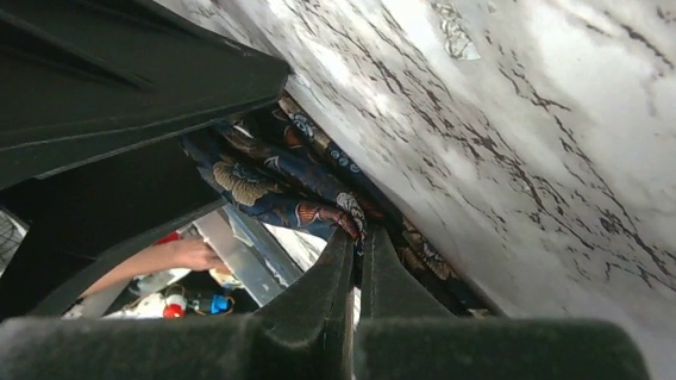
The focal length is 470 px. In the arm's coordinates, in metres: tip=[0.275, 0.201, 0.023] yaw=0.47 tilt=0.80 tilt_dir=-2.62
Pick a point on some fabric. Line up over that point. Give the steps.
Fabric: pixel (270, 161)
Going straight down, the gripper lands at: (387, 215)
Gap right in the picture ≈ -0.035 m
Gap up in the picture ≈ 0.013 m
Picture right, in the arm's axes = (cos(yaw), sin(yaw)) = (cos(0.47), sin(0.47)) = (0.892, 0.453)
Picture up, in the arm's axes = (-sin(yaw), cos(yaw)) = (-0.453, 0.892)
Move = gap right × picture right + gap up × picture up = -0.035 × (0.892, 0.453) + 0.013 × (-0.453, 0.892) = (-0.037, -0.004) m
New position = tip + move = (0.275, 0.201) + (-0.037, -0.004) = (0.238, 0.197) m
Length of the move = √((-0.037)² + (-0.004)²) = 0.037 m
Lined up to begin with (within 0.02 m)? 0.037 ≥ 0.02, so no
